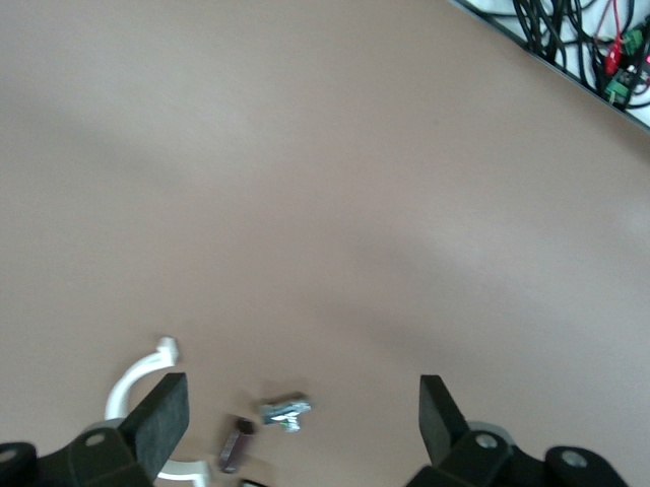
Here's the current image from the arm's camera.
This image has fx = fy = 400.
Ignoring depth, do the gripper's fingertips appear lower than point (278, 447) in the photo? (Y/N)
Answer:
N.
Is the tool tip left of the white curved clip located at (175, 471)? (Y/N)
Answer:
N.
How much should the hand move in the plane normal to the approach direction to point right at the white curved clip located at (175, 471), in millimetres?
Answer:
182 mm to the left and 246 mm down.
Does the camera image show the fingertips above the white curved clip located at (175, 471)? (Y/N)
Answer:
Y.
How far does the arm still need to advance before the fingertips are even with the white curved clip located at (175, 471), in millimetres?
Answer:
Roughly 305 mm.
